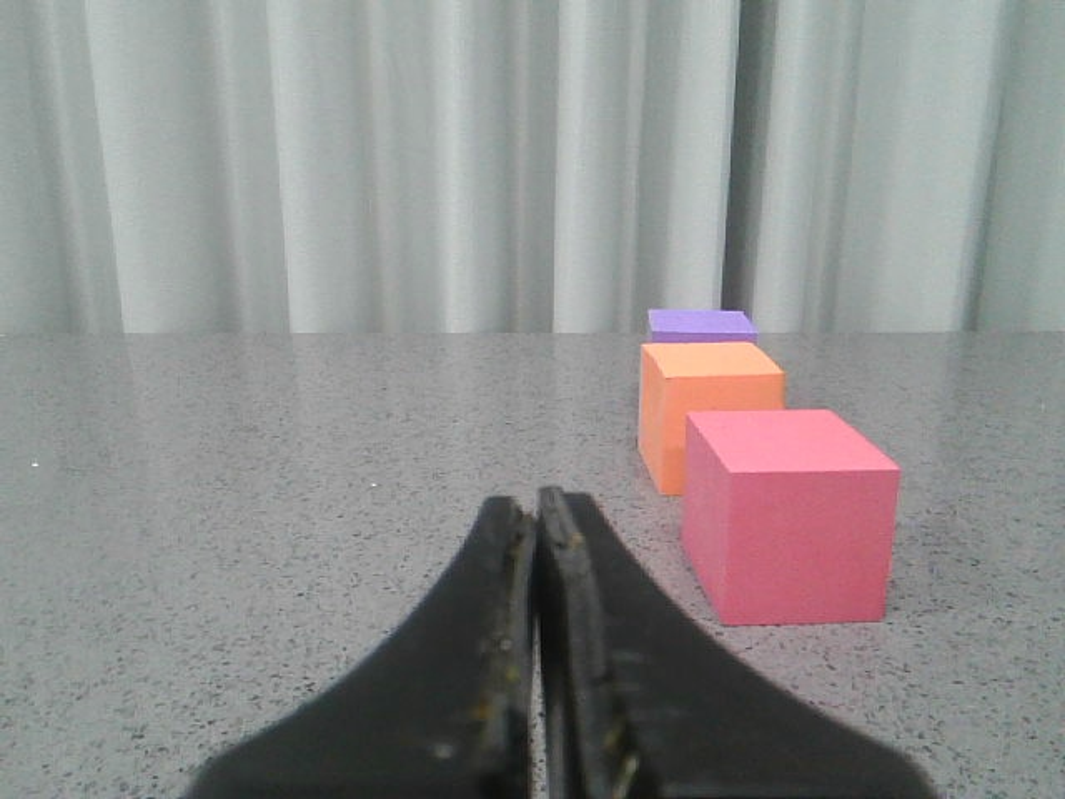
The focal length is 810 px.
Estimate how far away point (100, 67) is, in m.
0.648
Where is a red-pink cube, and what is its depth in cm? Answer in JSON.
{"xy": [792, 495], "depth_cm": 28.4}
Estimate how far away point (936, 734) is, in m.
0.245
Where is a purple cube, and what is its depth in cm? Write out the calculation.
Pixel: (671, 325)
Edges: (649, 326), (754, 326)
Size in the image = 754 - 649 = 105 px
True size ≈ 6.2 cm
Distance from the camera = focal length * true size / size in the image = 810 * 6.2 / 105 = 47.8 cm
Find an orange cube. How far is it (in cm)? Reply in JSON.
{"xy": [686, 378], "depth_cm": 38.5}
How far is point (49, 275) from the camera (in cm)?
72.3
